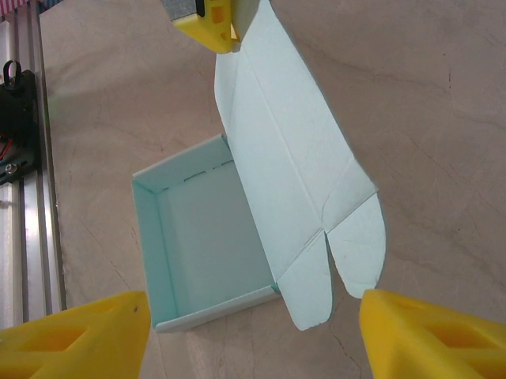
Along the approach direction, how far is the paper box at (248, 215) past the fingertips in cm? Round it. Answer in a sentence.
Ignoring sideways offset, the paper box at (248, 215) is ahead of the fingertips along the gripper's axis by 19 centimetres.
